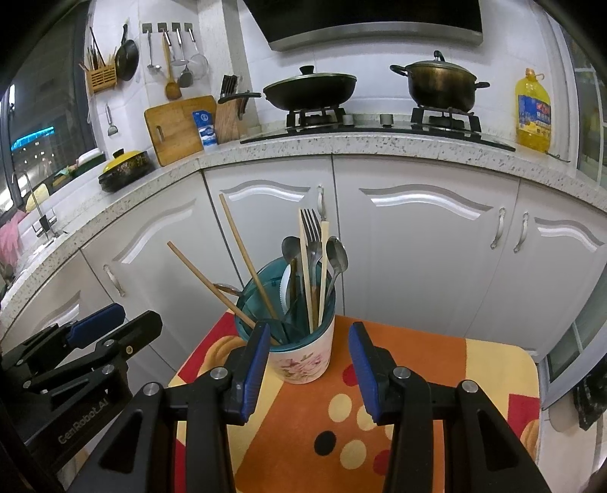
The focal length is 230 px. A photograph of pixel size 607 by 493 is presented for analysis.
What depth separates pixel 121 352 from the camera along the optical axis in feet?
0.30

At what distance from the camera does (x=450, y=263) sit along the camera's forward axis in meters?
0.52

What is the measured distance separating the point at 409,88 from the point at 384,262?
1.854 ft

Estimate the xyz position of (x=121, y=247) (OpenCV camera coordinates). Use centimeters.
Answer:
(-48.9, -5.7, 48.0)

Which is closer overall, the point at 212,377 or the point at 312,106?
the point at 212,377

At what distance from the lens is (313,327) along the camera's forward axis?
30.1 cm

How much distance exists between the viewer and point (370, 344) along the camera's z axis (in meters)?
0.10

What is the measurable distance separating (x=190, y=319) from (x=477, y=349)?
0.83m

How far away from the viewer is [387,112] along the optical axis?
0.79m

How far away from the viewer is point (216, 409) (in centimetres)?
6.2

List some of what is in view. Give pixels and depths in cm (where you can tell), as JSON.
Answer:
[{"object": "wok", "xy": [309, 91], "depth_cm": 56.0}, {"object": "oil bottle", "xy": [533, 110]}, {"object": "speckled counter", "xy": [379, 146], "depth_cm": 41.3}, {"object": "cutting board", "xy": [174, 127], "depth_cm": 75.1}, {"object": "yellow-lidded pot", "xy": [125, 169], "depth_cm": 64.4}, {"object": "fork", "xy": [312, 231], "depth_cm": 26.9}]

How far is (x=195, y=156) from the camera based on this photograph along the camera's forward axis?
707mm

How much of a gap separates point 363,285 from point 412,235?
23.5 cm

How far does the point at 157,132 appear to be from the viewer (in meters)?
0.69

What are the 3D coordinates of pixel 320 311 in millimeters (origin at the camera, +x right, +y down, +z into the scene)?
(18, 52, 285)

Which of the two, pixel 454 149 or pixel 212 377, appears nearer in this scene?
pixel 212 377

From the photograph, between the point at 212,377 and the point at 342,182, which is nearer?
the point at 212,377

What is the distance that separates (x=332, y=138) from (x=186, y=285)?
631 mm
